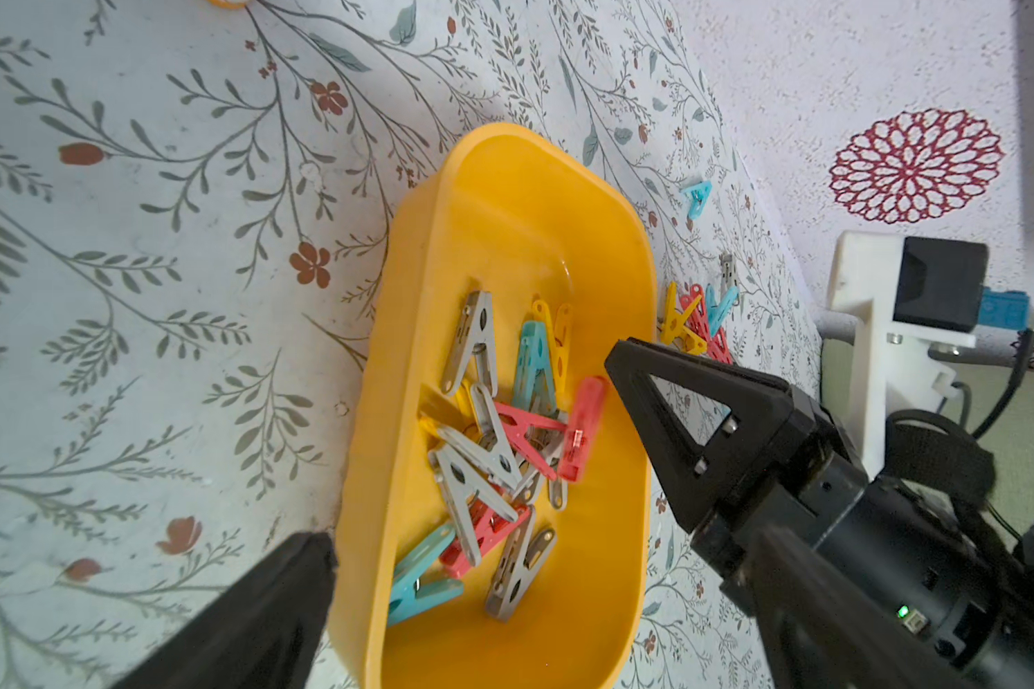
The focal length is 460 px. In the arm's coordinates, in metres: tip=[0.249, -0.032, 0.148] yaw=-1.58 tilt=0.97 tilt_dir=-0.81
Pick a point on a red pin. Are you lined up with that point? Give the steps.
Red pin: pixel (582, 420)
Where the gripper would land if it went straight down: (298, 456)
Offset right in the image ≈ 0.136 m
Offset up in the image ≈ 0.006 m
Image right, in the arm's axes = (cos(yaw), sin(yaw)) = (cos(-1.58), sin(-1.58)) = (-0.009, -1.000)
Image up, in the arm's axes = (-sin(yaw), cos(yaw)) = (1.000, -0.009)
Move = offset right × image right + offset up × image up = 0.136 × (-0.009, -1.000) + 0.006 × (1.000, -0.009) = (0.005, -0.136) m
New position = tip + move = (0.249, -0.032) + (0.005, -0.136) = (0.254, -0.168) m
Distance to move = √(0.005² + (-0.136)²) = 0.136 m
Lined up (within 0.02 m)? 0.136 ≥ 0.02, so no
